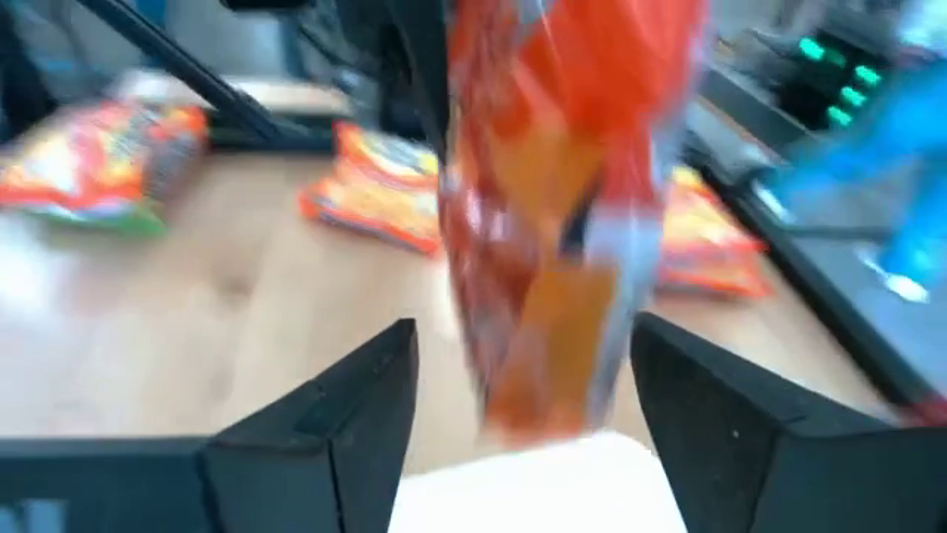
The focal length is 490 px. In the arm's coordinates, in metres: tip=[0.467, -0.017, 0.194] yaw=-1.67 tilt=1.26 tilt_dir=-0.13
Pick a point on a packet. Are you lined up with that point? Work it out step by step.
Packet: pixel (570, 193)
Spot straight below the gripper: (520, 348)
Error right in the image: about 0.003 m
Error up in the image: about 0.001 m
Image right, in the arm's axes = (cos(yaw), sin(yaw)) = (cos(-1.67), sin(-1.67)) = (-0.099, -0.995)
Image up, in the arm's axes = (-sin(yaw), cos(yaw)) = (0.995, -0.099)
Move = error right * image right + error up * image up = 0.003 * (-0.099, -0.995) + 0.001 * (0.995, -0.099) = (0.001, -0.003) m
Goal = tip + move = (0.467, -0.017) + (0.001, -0.003) = (0.468, -0.020) m
Length of the move = sqrt(0.001^2 + (-0.003)^2) = 0.003 m
Lined up (within 0.02 m)? 0.003 < 0.02, so yes
